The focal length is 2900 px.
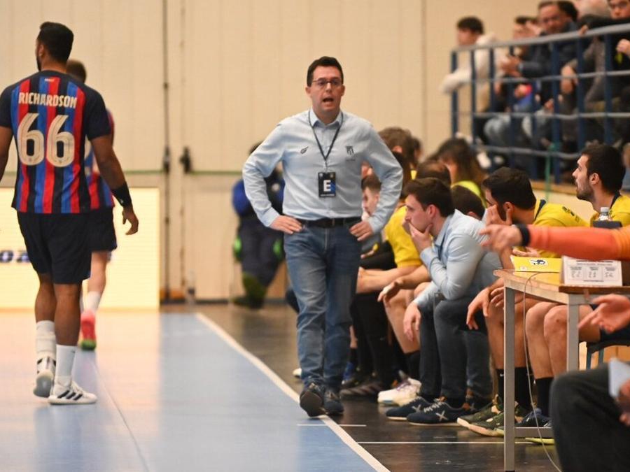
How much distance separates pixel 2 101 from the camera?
13.7 m

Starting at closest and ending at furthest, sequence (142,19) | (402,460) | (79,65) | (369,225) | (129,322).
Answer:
1. (402,460)
2. (369,225)
3. (79,65)
4. (129,322)
5. (142,19)

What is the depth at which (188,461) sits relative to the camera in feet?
37.1

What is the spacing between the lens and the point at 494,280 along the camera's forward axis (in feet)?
42.1

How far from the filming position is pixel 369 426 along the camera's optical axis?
515 inches

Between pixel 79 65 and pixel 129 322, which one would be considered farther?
pixel 129 322

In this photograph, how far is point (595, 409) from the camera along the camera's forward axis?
823cm

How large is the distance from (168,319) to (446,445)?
34.0 feet

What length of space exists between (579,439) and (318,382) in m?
5.27

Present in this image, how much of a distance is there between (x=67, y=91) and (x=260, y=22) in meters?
12.4

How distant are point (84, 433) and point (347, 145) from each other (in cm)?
206

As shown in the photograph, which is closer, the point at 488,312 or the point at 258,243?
the point at 488,312

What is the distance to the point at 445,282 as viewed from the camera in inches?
497

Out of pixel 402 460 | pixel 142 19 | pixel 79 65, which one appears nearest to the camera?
pixel 402 460

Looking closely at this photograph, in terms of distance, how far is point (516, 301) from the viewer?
11936 mm

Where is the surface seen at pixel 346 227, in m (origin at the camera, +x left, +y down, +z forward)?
(-0.14, -0.04, 13.46)

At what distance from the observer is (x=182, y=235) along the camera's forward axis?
25.9m

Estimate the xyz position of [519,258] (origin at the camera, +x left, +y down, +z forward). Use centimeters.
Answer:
(-75, 8, 1062)

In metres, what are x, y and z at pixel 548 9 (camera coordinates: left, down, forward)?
(-1.68, -1.63, 20.89)

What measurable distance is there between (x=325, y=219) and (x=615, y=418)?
523 cm

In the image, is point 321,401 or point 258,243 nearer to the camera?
point 321,401

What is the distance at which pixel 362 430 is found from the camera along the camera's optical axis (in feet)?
42.2

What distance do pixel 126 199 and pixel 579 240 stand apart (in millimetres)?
5843
